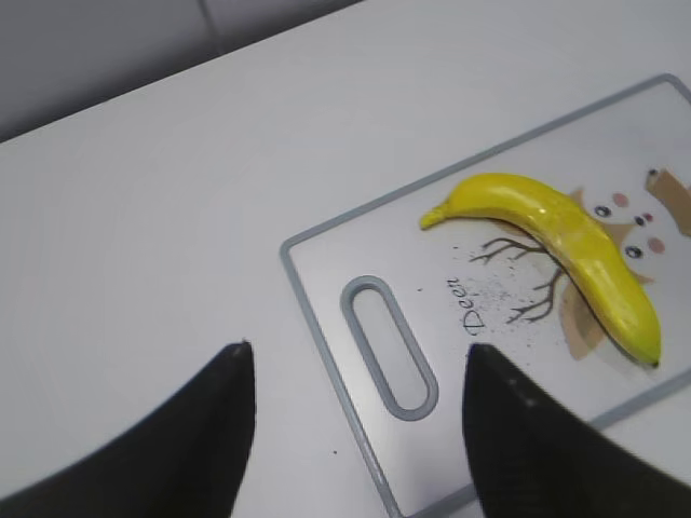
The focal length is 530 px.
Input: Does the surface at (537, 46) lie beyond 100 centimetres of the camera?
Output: Nope.
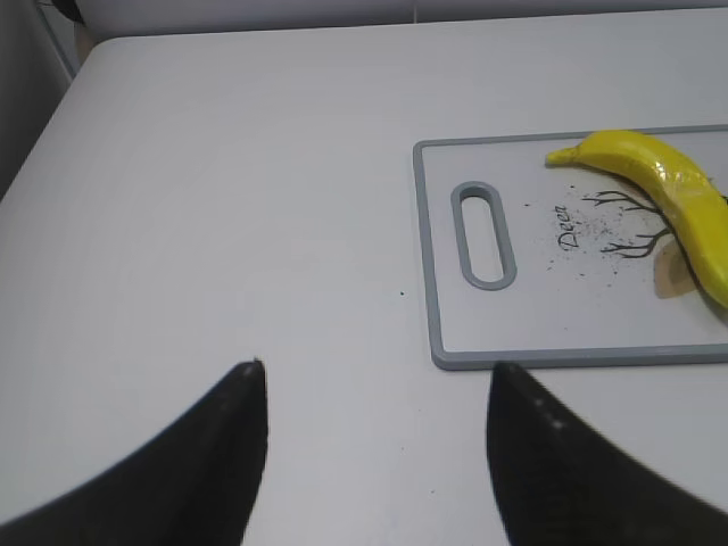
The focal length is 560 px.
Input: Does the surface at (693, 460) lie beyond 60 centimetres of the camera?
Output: Nope.
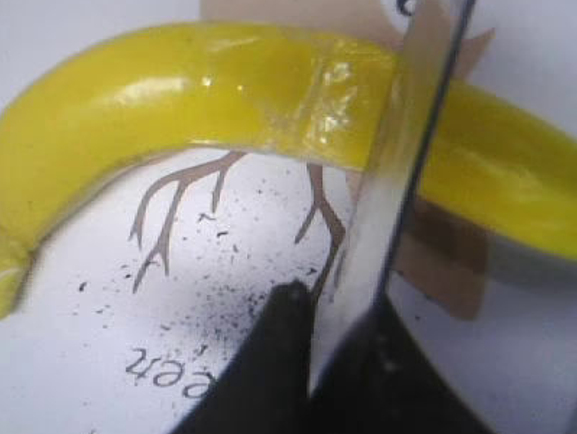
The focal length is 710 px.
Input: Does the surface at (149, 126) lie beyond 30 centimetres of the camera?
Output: Nope.
